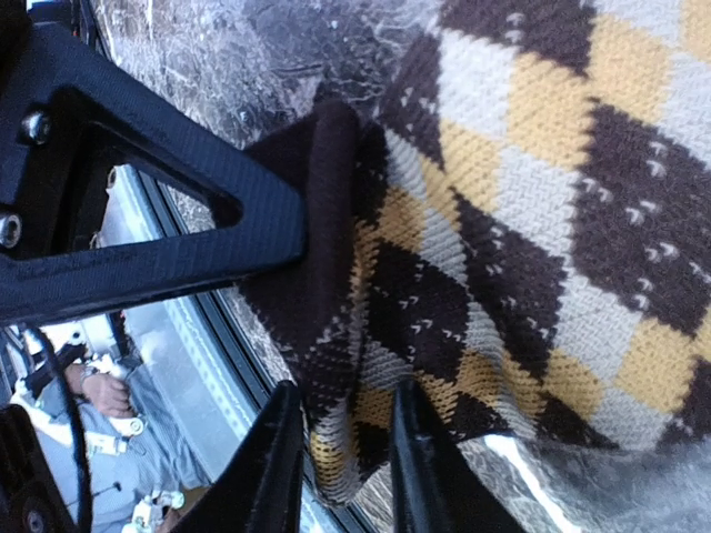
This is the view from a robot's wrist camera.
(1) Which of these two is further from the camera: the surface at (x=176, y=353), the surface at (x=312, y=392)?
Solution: The surface at (x=176, y=353) is farther.
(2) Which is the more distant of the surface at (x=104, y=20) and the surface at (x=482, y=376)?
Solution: Probably the surface at (x=104, y=20).
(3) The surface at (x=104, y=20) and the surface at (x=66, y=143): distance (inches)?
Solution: The distance is about 11.9 inches.
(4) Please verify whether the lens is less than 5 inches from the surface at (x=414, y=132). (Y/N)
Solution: Y
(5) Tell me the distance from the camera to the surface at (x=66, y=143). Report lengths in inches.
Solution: 2.6 inches from the camera.
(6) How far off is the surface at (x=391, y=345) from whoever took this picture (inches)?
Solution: Roughly 3.3 inches.
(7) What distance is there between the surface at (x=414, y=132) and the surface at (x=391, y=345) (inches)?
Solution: I'd say 1.8 inches.
